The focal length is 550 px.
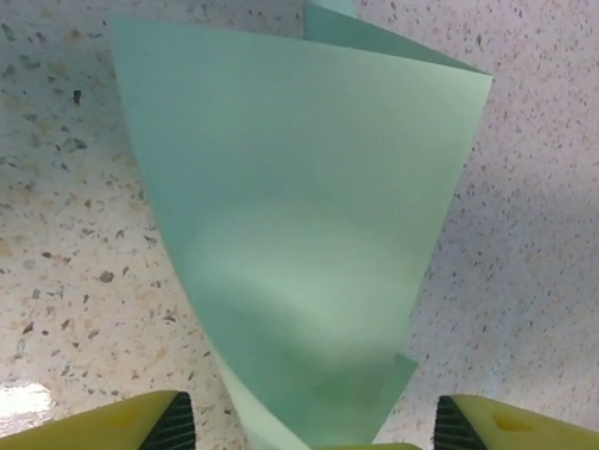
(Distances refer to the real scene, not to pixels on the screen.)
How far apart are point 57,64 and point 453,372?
0.740 feet

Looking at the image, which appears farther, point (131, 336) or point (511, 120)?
point (511, 120)

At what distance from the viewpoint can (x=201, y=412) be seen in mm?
179

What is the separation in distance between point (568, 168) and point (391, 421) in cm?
17.8

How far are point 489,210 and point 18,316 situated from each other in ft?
0.69

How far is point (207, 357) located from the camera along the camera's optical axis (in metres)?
0.18

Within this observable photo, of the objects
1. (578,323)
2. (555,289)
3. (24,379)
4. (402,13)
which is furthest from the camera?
(578,323)

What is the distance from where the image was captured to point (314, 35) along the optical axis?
0.18 metres

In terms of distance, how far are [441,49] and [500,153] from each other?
68 millimetres

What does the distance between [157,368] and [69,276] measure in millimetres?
41

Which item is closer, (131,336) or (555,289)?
(131,336)

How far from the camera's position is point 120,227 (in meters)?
0.15

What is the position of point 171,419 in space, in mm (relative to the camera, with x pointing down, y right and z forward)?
(29, -19, 82)

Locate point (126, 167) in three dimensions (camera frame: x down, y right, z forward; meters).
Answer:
(-0.016, -0.047, 0.147)

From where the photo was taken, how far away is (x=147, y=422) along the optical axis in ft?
0.25

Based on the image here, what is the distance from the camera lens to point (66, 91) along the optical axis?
134 mm

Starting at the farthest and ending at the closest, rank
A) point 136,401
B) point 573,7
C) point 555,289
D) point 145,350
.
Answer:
point 555,289 → point 573,7 → point 145,350 → point 136,401

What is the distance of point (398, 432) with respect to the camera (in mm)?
252

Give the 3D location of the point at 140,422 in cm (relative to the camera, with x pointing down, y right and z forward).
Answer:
(2.8, -2.2, 7.6)

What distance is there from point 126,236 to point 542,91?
0.22 meters

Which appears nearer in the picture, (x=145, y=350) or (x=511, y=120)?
(x=145, y=350)

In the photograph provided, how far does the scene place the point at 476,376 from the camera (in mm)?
288

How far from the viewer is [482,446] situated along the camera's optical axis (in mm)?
70
